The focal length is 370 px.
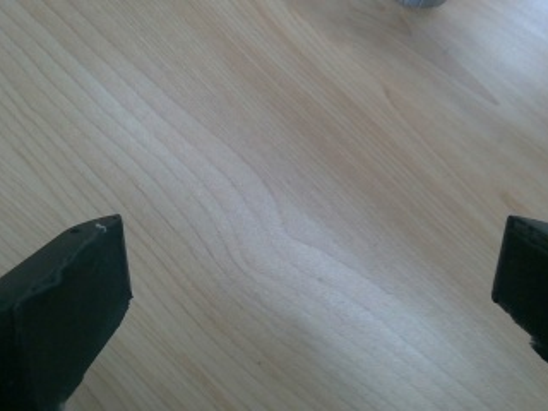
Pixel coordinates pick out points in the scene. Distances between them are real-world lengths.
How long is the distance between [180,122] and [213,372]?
12.6 cm

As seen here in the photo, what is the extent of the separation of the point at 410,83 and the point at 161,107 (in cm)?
15.1

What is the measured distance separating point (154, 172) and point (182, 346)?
86 mm

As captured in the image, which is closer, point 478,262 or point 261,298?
point 261,298

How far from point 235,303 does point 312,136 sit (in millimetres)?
100

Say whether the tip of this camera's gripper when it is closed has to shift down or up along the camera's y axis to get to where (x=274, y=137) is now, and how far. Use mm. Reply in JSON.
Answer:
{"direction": "up", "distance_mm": 44}

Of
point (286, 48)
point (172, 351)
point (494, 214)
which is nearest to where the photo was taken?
point (172, 351)

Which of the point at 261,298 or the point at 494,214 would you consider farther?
the point at 494,214

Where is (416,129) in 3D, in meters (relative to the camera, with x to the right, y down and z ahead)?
(0.085, -0.045, 0.220)

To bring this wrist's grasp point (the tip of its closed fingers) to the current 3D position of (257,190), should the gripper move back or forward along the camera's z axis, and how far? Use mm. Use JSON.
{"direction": "forward", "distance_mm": 81}

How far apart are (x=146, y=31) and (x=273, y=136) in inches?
3.90

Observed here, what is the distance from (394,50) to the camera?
0.784 ft

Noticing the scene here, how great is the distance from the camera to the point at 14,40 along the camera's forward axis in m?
0.205

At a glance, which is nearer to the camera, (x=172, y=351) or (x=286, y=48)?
(x=172, y=351)

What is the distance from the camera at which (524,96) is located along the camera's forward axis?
9.47 inches

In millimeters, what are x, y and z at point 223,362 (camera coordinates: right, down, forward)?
(-22, 70, 165)

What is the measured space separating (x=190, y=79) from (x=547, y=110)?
8.94 inches

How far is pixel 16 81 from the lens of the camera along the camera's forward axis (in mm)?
197

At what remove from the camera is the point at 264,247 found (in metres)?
0.184

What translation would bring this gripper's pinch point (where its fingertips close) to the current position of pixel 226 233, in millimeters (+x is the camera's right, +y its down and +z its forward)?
(-33, 8, 72)

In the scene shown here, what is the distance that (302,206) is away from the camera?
0.636 feet

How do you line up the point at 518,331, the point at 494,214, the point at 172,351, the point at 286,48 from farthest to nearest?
the point at 286,48, the point at 494,214, the point at 518,331, the point at 172,351

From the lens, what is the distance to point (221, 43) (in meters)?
0.223

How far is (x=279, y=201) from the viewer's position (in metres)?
0.193

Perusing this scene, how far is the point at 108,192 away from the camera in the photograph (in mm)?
184

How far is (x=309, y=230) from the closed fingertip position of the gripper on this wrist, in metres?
0.079

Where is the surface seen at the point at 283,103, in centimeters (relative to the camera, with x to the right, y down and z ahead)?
(0.6, -5.8, 21.4)
